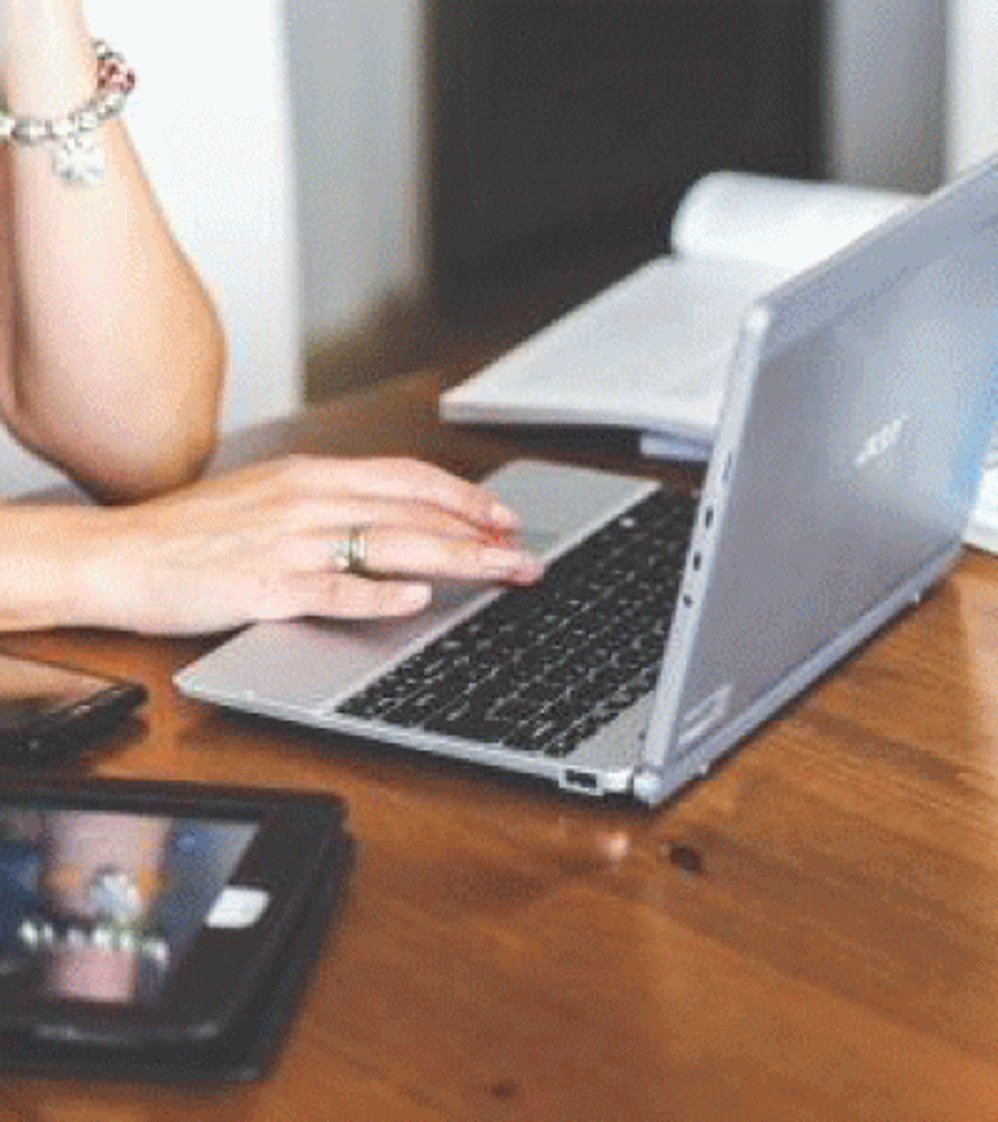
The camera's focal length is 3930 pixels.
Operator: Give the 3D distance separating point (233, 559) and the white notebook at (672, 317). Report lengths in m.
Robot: approx. 0.42 m
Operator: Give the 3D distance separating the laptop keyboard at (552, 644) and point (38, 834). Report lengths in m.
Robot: approx. 0.26 m
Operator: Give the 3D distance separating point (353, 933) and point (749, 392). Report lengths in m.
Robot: approx. 0.25 m
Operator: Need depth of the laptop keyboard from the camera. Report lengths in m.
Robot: approx. 1.63 m
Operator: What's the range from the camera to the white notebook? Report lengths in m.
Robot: approx. 2.04 m
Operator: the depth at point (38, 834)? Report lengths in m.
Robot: approx. 1.46 m
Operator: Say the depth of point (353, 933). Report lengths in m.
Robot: approx. 1.44 m
